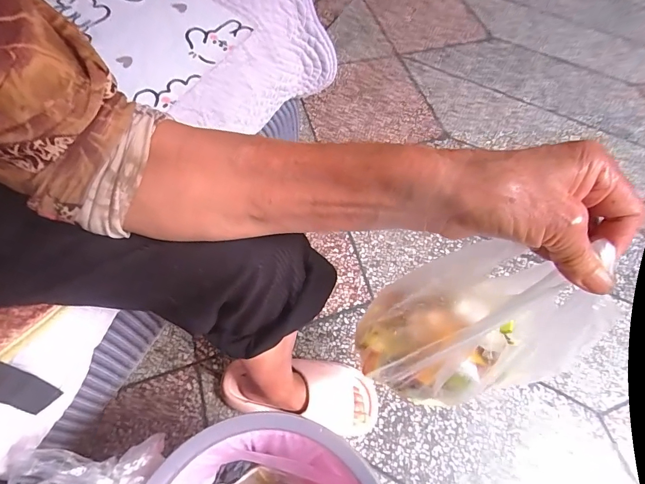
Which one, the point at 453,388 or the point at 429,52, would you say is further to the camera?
the point at 429,52

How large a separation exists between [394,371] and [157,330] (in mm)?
433

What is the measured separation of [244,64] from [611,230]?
0.49m

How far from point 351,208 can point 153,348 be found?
2.086 feet

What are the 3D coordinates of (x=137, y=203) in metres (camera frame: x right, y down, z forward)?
(-0.118, -0.025, 0.240)

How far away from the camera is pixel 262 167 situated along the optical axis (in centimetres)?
23.0

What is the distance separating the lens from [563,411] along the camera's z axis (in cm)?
69.3

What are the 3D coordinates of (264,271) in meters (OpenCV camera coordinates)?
(-0.046, 0.024, 0.297)

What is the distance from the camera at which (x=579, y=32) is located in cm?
133.2

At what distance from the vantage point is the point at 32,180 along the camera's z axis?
8.74 inches

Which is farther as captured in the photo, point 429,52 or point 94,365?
point 429,52

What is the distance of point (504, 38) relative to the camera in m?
1.28

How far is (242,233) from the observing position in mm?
250

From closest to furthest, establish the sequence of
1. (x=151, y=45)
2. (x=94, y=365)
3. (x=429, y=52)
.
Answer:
1. (x=151, y=45)
2. (x=94, y=365)
3. (x=429, y=52)

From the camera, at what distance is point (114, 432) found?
64.4 cm

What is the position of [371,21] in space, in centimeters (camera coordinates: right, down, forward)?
(16.8, -75.4, 128.9)

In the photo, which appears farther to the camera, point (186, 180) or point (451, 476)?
point (451, 476)

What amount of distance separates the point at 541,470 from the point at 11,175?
82.2cm

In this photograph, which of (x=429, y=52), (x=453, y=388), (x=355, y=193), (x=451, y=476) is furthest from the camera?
(x=429, y=52)

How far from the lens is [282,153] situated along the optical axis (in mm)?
227

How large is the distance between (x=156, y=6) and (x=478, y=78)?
3.240 feet

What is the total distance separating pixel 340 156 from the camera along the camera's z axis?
21.3cm

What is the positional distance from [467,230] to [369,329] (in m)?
0.23
